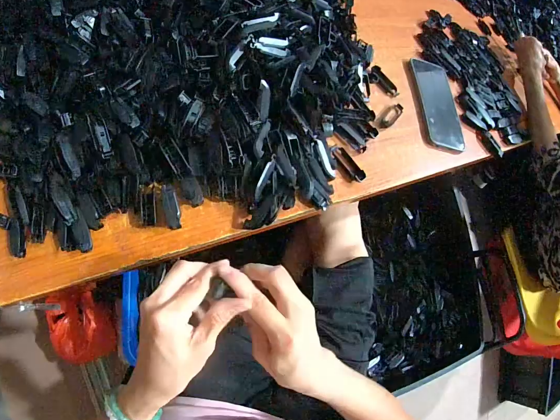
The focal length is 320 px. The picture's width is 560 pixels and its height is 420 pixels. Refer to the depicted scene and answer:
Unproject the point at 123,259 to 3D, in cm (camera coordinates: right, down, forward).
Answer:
(-17.3, 5.5, 32.2)

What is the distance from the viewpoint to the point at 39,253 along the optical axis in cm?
30.3

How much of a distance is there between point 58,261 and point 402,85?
1.821ft

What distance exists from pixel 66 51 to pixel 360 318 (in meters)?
0.540

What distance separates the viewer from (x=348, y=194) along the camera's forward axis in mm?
387

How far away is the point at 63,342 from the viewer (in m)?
0.651

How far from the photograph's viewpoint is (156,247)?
0.332m

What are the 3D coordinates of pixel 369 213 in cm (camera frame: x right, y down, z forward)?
(23.8, 0.7, 82.5)

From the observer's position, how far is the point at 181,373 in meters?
0.216

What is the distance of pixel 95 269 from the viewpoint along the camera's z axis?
313mm

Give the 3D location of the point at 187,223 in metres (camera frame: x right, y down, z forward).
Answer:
(-0.103, 0.014, 0.346)

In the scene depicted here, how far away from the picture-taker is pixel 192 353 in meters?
0.220

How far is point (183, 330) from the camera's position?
219mm

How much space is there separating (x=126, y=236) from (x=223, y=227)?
0.111 meters

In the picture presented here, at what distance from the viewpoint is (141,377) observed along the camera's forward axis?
0.220m
